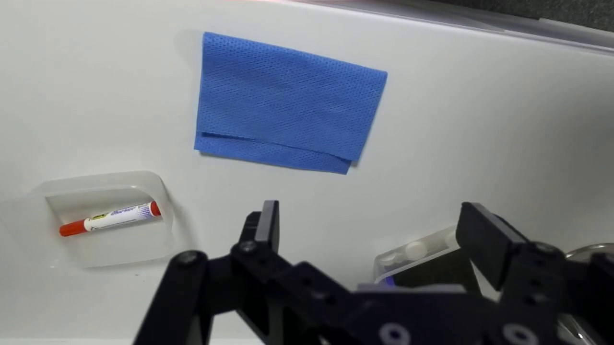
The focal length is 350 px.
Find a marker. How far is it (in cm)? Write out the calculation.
Location: (118, 217)
Edge pixels: (59, 233), (158, 208)
Size in the image = sqrt((158 - 59)^2 + (233 - 208)^2) = 102 px
Physical size: about 12.5 cm
Distance from the camera = focal length * physical size / size in the image = 350 * 12.5 / 102 = 42.9 cm
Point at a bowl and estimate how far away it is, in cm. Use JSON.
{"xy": [106, 183], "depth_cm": 41.8}
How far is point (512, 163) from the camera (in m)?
0.45
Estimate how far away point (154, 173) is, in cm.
41.7
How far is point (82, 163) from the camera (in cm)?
40.1
